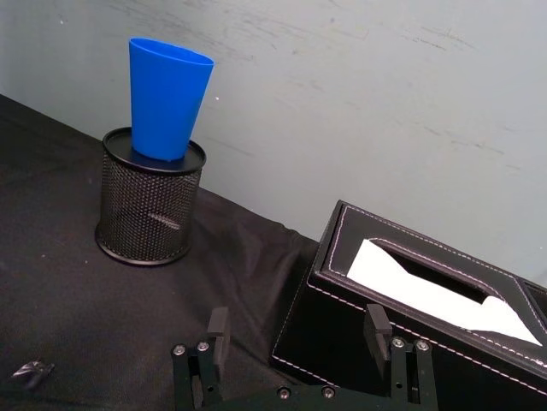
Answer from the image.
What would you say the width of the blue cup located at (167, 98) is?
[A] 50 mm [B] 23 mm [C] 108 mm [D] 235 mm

[A] 50 mm

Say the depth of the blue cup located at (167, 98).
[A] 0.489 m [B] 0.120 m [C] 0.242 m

[C] 0.242 m

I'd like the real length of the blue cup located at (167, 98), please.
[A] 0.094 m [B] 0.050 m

[A] 0.094 m

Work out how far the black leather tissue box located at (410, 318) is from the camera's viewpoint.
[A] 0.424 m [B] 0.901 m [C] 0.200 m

[C] 0.200 m

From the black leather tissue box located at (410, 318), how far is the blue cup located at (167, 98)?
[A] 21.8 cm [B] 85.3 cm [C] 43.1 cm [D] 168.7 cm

[A] 21.8 cm

